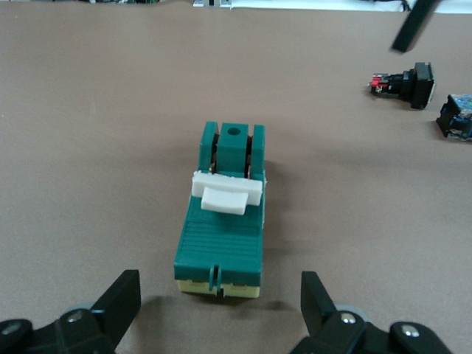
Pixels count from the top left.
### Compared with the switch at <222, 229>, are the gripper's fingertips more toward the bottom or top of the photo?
bottom

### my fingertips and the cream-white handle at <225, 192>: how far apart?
5.7 cm

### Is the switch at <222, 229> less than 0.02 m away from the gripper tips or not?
no

